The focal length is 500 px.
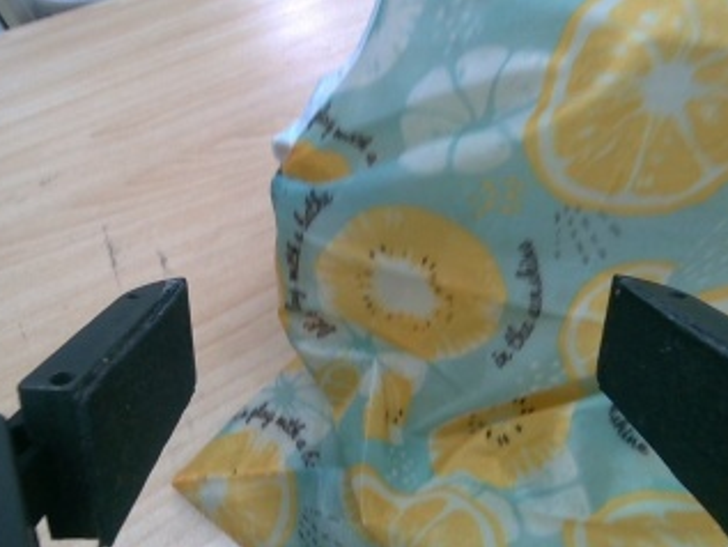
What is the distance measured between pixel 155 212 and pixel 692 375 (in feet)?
0.751

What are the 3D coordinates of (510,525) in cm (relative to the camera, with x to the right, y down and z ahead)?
(4.2, 7.3, 14.5)

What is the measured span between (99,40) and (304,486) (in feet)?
1.168

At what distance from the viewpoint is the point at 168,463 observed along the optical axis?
0.165m

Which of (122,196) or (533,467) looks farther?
(122,196)

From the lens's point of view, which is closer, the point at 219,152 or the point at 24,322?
the point at 24,322

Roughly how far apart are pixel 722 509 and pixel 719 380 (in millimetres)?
17

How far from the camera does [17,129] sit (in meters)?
0.291

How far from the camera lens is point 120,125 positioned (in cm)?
28.6

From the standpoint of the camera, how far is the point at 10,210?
0.812 ft

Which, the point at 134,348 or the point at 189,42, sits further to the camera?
the point at 189,42

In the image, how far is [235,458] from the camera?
0.154 metres

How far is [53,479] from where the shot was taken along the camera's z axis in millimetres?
64

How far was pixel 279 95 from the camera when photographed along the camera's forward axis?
29.3 centimetres

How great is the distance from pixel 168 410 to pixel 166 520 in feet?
0.289

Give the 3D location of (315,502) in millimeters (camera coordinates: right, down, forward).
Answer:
(-14, 66, 143)

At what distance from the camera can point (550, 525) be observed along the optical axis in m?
0.145

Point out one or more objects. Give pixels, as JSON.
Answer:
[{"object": "bag cloth", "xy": [499, 274]}]
